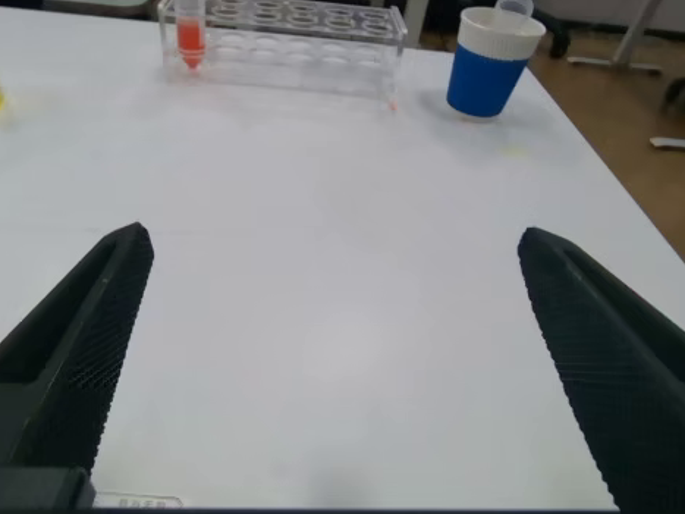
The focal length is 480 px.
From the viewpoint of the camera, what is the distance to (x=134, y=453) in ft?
0.71

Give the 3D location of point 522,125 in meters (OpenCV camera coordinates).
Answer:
(0.188, -0.138, 0.519)

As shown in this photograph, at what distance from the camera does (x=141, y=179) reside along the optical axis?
0.36 m

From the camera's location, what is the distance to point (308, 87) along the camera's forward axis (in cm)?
50.5

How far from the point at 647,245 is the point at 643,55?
342.0 centimetres

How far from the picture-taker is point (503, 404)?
0.27 metres

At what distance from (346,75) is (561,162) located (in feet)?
0.75

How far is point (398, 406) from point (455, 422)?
0.101ft

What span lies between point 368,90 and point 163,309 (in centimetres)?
34.3

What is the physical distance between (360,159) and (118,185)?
0.673ft

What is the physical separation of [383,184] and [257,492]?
0.27 m

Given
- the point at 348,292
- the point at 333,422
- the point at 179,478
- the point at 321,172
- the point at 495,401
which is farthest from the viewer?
the point at 321,172

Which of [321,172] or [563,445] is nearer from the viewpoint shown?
[563,445]

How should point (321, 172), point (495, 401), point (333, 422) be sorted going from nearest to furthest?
point (333, 422)
point (495, 401)
point (321, 172)

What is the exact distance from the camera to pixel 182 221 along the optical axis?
1.106ft

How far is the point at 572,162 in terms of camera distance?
478 millimetres

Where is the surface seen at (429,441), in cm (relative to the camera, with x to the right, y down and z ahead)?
(4.4, 9.4, 24.7)

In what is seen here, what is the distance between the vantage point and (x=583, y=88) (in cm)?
259.6

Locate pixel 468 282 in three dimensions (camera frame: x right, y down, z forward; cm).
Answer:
(8.6, 1.8, 33.5)

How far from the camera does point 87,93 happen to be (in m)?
0.45

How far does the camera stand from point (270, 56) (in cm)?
47.7

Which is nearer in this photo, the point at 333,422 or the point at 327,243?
the point at 333,422

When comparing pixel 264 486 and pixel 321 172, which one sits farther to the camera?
pixel 321 172
